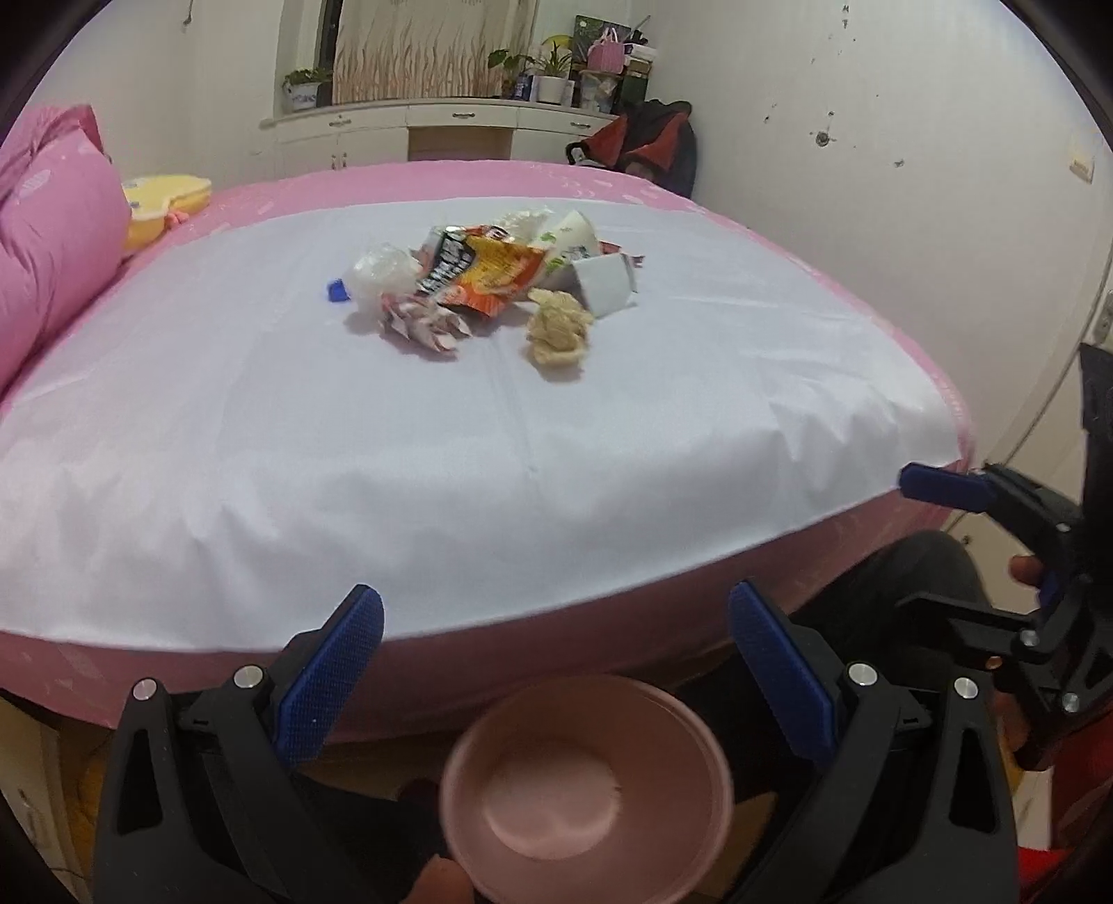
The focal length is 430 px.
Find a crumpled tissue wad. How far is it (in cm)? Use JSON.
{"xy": [557, 332], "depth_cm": 28.5}
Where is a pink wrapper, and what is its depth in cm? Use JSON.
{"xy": [421, 324], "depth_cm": 28.4}
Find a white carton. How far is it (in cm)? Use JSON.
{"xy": [604, 282], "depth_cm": 35.7}
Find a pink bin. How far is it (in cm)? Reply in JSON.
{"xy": [588, 779], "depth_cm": 48.8}
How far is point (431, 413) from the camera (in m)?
0.259
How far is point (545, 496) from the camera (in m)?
0.246
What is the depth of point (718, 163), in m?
1.617
